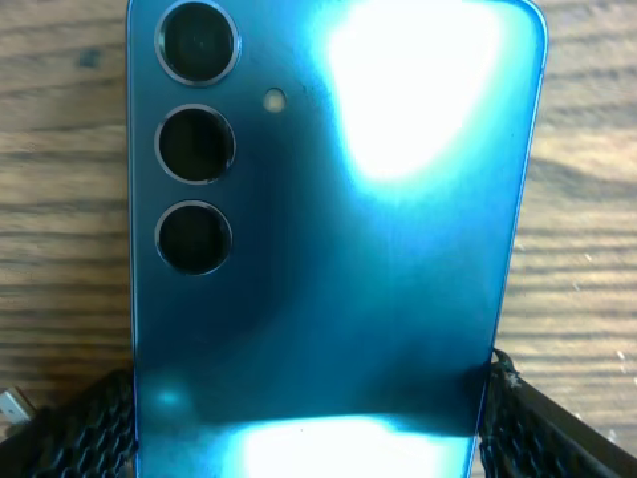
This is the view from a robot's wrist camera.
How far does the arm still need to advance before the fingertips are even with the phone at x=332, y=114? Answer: The phone at x=332, y=114: 1.1 cm.
